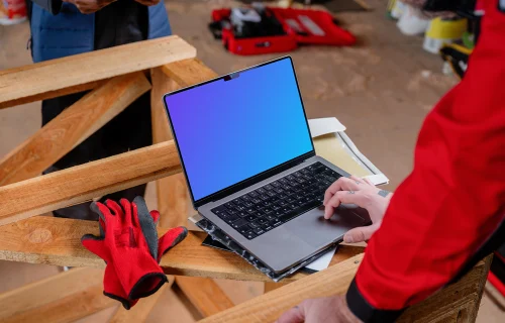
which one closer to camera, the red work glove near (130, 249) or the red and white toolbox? red work glove
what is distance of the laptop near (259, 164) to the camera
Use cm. 168
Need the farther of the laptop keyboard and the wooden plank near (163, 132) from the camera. wooden plank
